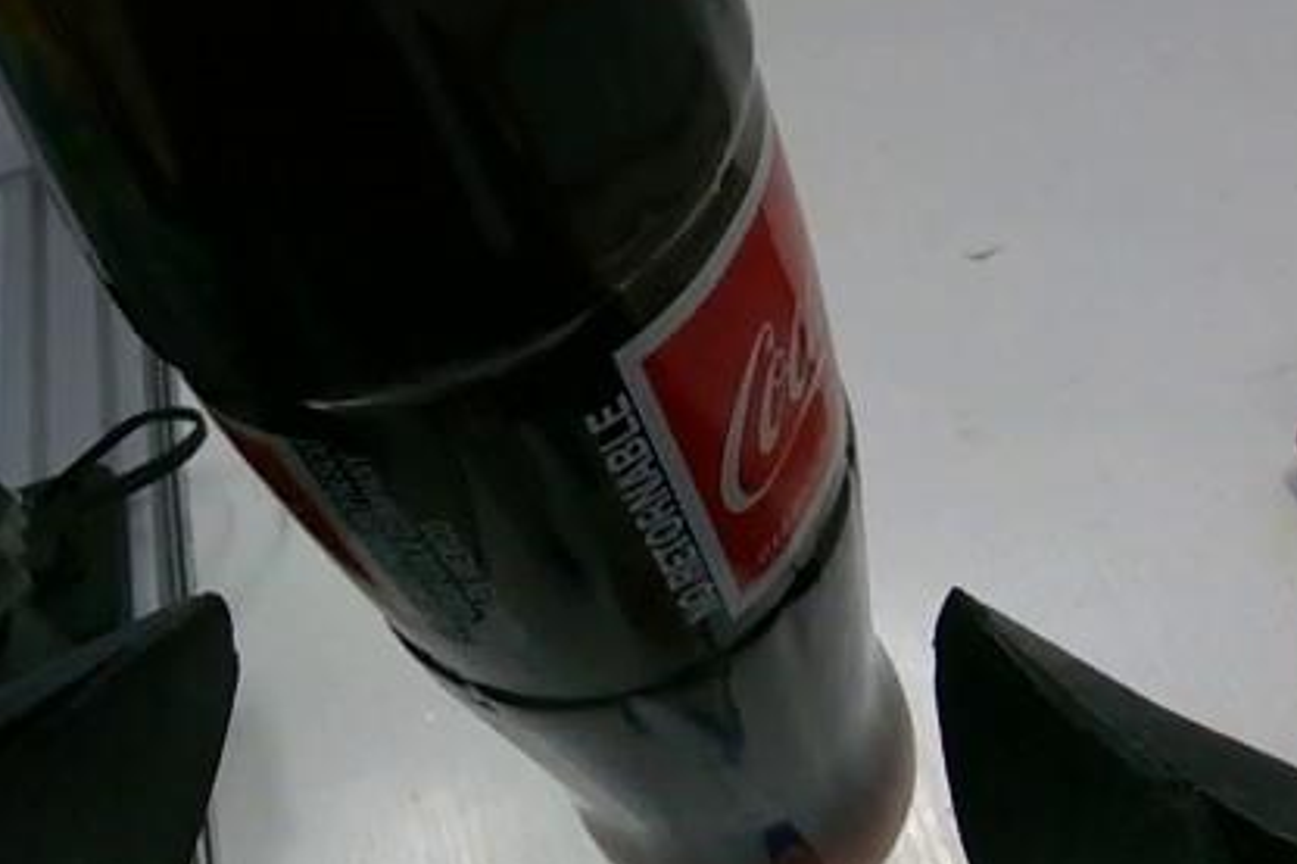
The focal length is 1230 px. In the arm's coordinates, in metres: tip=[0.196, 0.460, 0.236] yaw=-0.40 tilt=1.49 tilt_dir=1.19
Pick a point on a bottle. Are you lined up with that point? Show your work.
Bottle: at (363, 23)
Where the gripper would land if it went straight down: (576, 631)
Gap right in the picture ≈ 0.006 m, after correcting for the viewing angle (in raw pixels, the point is left of the landing spot)
Gap up in the picture ≈ -0.003 m
Picture right, in the arm's axes = (cos(yaw), sin(yaw)) = (cos(-0.40), sin(-0.40)) = (0.921, -0.389)
Picture up, in the arm's axes = (-sin(yaw), cos(yaw)) = (0.389, 0.921)
Move = gap right * picture right + gap up * picture up = 0.006 * (0.921, -0.389) + (-0.003) * (0.389, 0.921) = (0.004, -0.005) m
New position = tip + move = (0.196, 0.460) + (0.004, -0.005) = (0.200, 0.455) m
Length of the move = sqrt(0.004^2 + (-0.005)^2) = 0.006 m
Lined up (within 0.02 m)? 0.006 < 0.02, so yes
